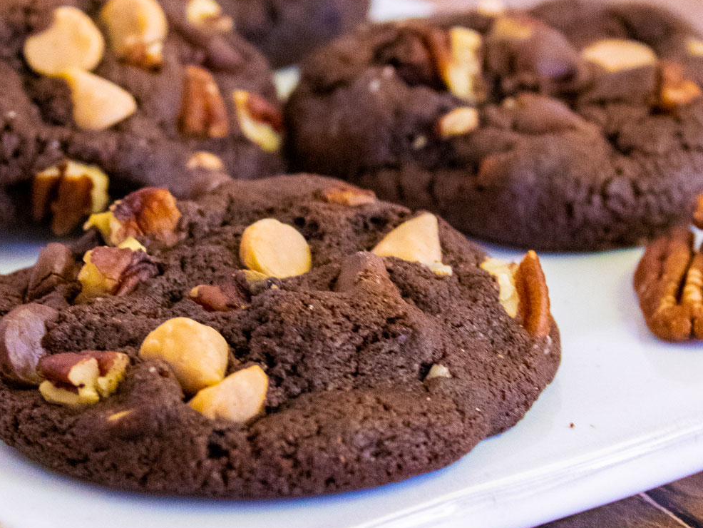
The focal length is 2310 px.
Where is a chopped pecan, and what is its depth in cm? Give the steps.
Pixel: (532, 296)
Edge pixels: (527, 251), (539, 337)
Size in pixels = sqrt((539 - 527)^2 + (337 - 251)^2) = 87 px
Actual size ≈ 1.1 cm
Depth = focal length * actual size / size in pixels = 2310 * 1.1 / 87 = 29.2 cm
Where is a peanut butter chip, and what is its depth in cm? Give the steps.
Pixel: (187, 352)
Edge pixels: (149, 334), (226, 371)
Size in pixels = sqrt((226 - 149)^2 + (371 - 334)^2) = 85 px
Actual size ≈ 1.0 cm
Depth = focal length * actual size / size in pixels = 2310 * 1.0 / 85 = 27.2 cm
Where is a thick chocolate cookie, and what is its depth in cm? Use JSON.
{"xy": [257, 344], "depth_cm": 27.8}
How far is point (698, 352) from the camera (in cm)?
29.8
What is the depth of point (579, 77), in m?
0.348
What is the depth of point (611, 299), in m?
0.314
